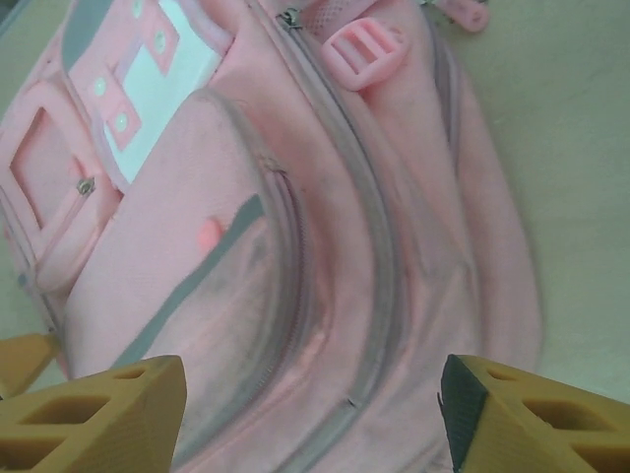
[request] rounded plastic buckle visible? Reply YES or NO.
[reply] YES
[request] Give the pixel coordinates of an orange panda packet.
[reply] I can't see the orange panda packet here.
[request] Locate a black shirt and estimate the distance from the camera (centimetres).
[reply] I'd need a view that shows the black shirt, and this one doesn't.
